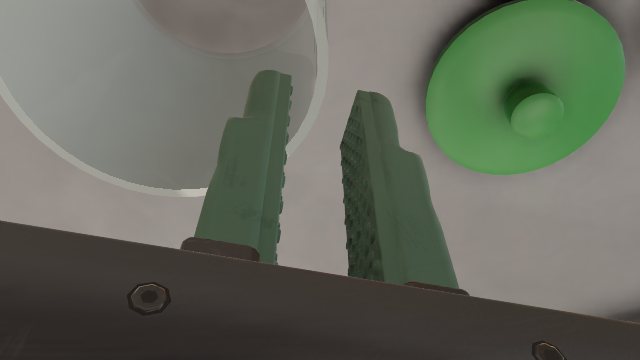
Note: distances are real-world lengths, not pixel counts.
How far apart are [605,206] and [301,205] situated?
0.199m

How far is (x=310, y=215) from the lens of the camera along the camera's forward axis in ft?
1.113

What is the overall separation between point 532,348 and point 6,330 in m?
0.061

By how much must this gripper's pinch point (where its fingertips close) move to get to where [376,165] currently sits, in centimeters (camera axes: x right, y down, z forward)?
(1.4, 1.7, -3.5)

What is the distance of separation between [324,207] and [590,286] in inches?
8.38

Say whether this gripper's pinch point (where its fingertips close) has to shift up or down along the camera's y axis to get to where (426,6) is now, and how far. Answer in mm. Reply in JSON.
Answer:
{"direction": "up", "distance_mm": 67}

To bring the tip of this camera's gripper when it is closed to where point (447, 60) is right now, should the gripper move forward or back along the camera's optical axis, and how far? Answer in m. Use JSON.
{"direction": "forward", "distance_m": 0.110}

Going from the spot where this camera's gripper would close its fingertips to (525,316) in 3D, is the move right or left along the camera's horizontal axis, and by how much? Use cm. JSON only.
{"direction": "right", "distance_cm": 2.9}

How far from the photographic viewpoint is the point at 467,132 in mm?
284

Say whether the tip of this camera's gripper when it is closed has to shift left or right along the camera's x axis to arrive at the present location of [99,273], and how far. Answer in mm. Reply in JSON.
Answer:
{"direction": "left", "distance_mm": 25}

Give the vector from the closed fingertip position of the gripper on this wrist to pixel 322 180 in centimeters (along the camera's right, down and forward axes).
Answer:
(0.2, 2.1, 17.1)

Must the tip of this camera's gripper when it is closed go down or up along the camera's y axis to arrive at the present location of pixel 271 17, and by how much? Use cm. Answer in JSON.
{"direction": "up", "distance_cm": 6.3}

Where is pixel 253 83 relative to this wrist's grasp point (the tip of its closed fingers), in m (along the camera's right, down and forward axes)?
(-0.017, -0.005, -0.015)

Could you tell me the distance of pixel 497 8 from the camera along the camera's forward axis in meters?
0.249

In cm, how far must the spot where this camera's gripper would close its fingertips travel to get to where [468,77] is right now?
14.1

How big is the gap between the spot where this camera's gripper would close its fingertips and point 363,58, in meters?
0.133

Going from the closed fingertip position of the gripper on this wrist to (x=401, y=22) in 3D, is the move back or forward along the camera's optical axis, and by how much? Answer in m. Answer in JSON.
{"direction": "forward", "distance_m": 0.112}

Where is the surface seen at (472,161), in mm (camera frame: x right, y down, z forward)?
(88, -11, 296)

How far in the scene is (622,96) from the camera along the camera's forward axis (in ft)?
0.946

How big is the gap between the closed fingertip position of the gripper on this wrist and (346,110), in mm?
144
